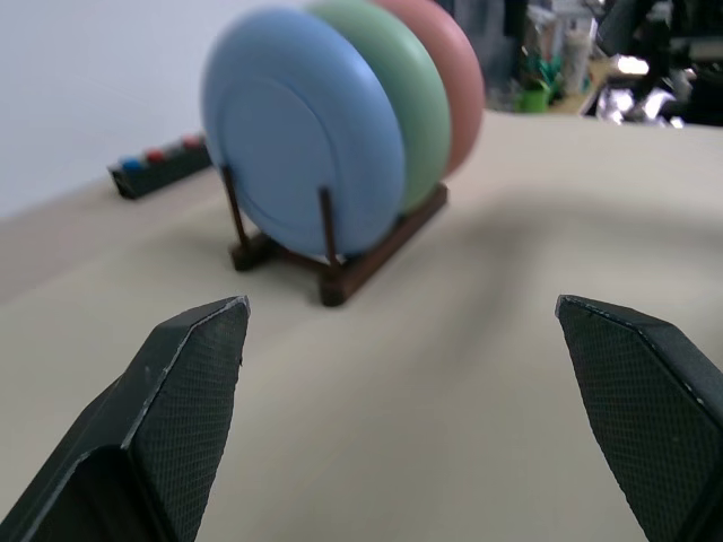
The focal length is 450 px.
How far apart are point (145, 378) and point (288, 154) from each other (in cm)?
26.9

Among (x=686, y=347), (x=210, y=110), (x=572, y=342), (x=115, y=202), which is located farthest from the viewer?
(x=115, y=202)

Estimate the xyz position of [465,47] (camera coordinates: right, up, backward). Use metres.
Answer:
(0.091, 0.201, -0.388)

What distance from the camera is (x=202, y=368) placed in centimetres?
7.6

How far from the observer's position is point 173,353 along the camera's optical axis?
2.67 inches

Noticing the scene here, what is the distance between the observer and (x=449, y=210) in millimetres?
476

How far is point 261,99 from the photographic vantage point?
0.983 feet

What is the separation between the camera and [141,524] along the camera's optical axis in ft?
0.20

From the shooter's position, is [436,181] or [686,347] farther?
[436,181]

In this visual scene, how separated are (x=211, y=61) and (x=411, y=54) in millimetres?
142

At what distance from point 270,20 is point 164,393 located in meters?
0.28

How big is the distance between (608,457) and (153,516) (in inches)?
3.08

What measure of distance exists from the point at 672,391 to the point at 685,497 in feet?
0.05

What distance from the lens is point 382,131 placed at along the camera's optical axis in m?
0.28

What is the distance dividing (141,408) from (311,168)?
0.866 ft

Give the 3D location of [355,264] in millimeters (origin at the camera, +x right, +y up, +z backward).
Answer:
(-5, 9, -366)

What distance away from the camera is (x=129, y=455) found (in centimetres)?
5.6

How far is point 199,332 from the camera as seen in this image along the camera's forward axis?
7.6 centimetres

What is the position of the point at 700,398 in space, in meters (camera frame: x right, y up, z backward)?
(0.046, -0.017, -0.061)

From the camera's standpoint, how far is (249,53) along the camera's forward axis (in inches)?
11.22

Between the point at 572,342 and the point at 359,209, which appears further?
the point at 359,209

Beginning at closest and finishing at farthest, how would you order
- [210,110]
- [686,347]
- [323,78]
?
[686,347], [323,78], [210,110]

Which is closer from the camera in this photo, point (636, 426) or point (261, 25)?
point (636, 426)
